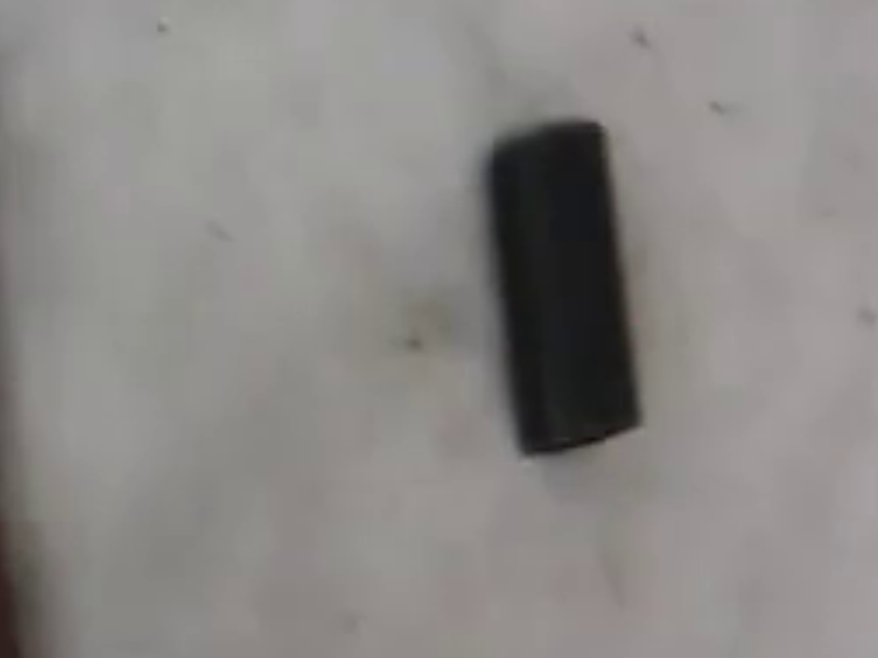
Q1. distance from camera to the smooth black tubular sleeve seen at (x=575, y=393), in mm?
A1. 230 mm.

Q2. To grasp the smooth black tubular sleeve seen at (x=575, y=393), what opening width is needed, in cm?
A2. 1.6 cm.

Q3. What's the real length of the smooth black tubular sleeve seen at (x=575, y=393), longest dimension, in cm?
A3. 4.2 cm.

